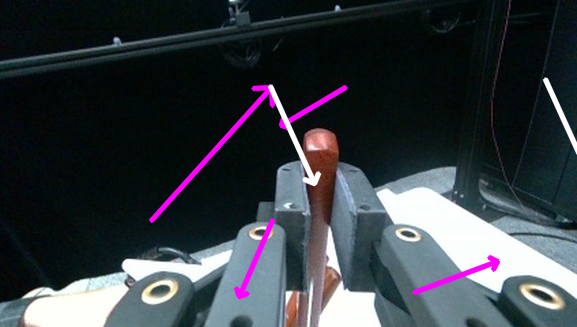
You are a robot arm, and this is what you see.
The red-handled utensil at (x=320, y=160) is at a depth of 9 centimetres.
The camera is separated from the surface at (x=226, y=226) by 115 centimetres.
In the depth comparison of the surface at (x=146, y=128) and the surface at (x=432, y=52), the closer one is the surface at (x=146, y=128).
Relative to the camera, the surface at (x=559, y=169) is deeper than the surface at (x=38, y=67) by 49 centimetres.
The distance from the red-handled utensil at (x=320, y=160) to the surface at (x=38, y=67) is 91 centimetres.
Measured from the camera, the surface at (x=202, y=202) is 108 centimetres away.
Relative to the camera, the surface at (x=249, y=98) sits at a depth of 99 centimetres.
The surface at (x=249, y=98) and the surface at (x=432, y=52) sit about 78 centimetres from each other.
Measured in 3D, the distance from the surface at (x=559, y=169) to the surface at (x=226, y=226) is 138 centimetres.
